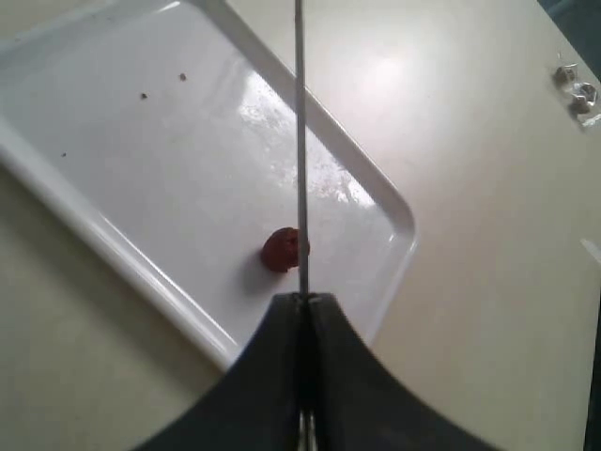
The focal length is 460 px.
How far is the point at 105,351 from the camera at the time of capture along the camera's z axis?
0.701ft

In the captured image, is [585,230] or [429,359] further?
[585,230]

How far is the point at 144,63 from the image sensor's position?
0.281 meters

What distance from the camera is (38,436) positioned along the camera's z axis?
18.8cm

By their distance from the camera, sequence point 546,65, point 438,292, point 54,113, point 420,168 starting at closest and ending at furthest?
point 54,113
point 438,292
point 420,168
point 546,65

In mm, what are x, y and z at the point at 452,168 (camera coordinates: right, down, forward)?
(143, -33, 433)

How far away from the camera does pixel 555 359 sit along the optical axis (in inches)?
16.21

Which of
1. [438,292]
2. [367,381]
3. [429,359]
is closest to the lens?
[367,381]

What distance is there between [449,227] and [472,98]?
184 millimetres

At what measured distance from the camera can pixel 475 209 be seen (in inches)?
16.91

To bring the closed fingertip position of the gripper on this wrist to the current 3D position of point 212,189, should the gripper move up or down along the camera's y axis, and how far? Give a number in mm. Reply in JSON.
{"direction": "up", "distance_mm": 41}

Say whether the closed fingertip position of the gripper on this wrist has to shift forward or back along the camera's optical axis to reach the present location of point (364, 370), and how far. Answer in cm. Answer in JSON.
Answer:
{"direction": "back", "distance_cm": 3.9}

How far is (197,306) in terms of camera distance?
244 mm

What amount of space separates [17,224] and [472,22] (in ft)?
1.827

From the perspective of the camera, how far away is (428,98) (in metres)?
0.457

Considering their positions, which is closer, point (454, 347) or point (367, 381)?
point (367, 381)

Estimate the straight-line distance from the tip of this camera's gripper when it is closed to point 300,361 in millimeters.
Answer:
21

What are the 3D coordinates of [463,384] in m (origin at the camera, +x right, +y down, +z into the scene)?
(0.118, 0.130, 0.336)

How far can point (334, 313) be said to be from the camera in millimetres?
103

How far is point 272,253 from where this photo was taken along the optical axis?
0.267 meters

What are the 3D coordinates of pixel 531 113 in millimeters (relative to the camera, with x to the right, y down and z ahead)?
(289, -113, 579)

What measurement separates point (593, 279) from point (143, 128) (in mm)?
492

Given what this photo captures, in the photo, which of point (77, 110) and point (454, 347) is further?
point (454, 347)

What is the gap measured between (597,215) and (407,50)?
0.326 meters

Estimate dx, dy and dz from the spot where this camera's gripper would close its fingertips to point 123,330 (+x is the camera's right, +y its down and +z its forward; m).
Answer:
(-0.085, 0.028, 0.102)

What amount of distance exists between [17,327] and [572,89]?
0.733 metres

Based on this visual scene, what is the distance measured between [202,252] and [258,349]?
0.176m
